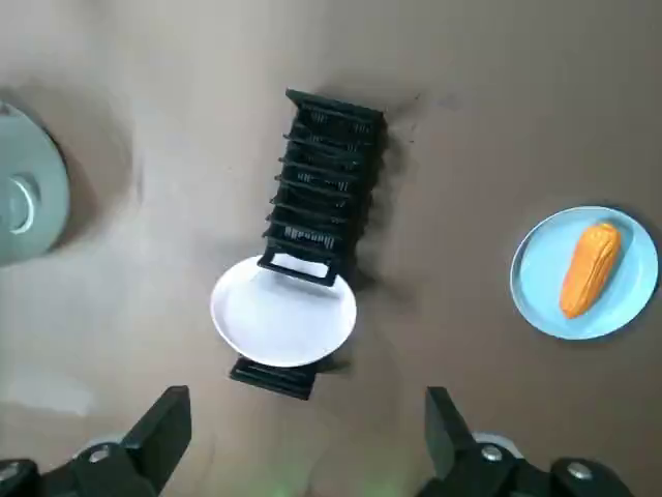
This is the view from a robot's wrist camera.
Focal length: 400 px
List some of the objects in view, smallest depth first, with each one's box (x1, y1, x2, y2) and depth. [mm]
1. orange toy corn: [560, 223, 621, 318], 500 mm
2. white plate: [210, 255, 357, 367], 519 mm
3. black dish rack: [230, 89, 386, 400], 538 mm
4. light blue plate: [510, 206, 658, 340], 551 mm

